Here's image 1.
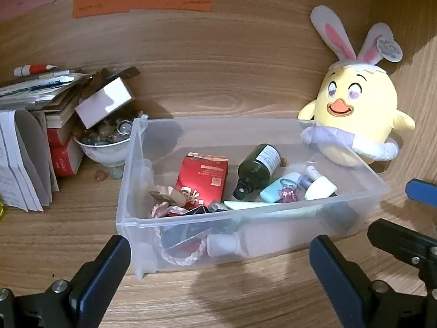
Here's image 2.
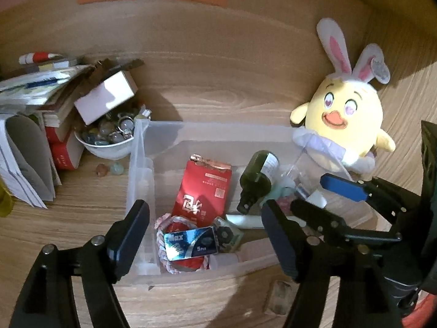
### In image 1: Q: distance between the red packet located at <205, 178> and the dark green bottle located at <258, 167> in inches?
2.5 in

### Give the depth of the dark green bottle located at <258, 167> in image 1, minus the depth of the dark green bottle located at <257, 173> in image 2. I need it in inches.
2.2 in

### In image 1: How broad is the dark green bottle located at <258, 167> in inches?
1.7 in

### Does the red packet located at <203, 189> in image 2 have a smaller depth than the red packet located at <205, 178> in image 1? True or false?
True

